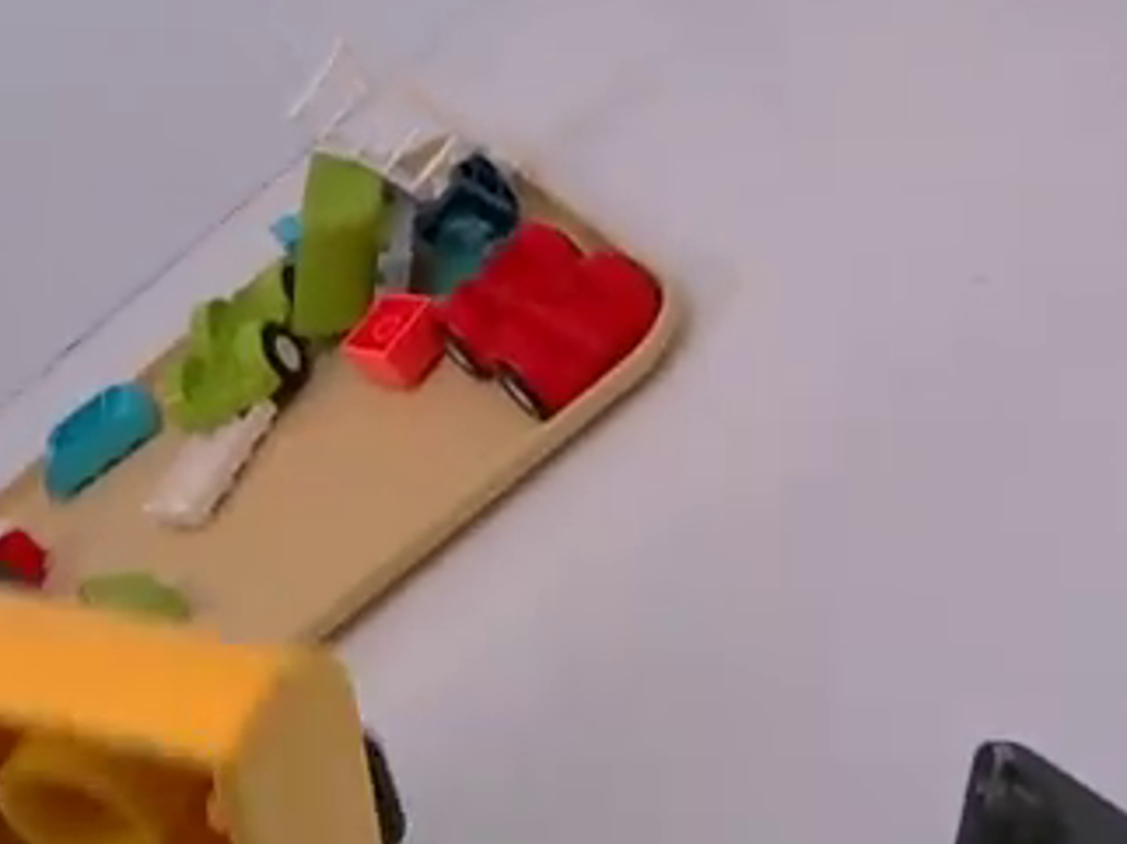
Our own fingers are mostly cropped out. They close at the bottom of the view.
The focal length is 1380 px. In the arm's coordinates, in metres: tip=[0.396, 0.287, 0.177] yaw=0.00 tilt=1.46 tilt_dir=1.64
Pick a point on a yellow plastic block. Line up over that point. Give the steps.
Yellow plastic block: at (169, 796)
Going straight down, the gripper lands at: (458, 827)
Gap right in the image ≈ -0.014 m
Gap up in the image ≈ -0.001 m
Image right, in the arm's axes = (cos(yaw), sin(yaw)) = (cos(0.00), sin(0.00)) = (1.000, 0.000)
Image up, in the arm's axes = (-sin(yaw), cos(yaw)) = (0.000, 1.000)
Move = gap right * image right + gap up * image up = -0.014 * (1.000, 0.000) + (-0.001) * (0.000, 1.000) = (-0.014, -0.001) m
New position = tip + move = (0.396, 0.287) + (-0.014, -0.001) = (0.382, 0.286) m
Length of the move = sqrt((-0.014)^2 + (-0.001)^2) = 0.014 m
Already lined up (within 0.02 m)? 0.014 < 0.02, so yes
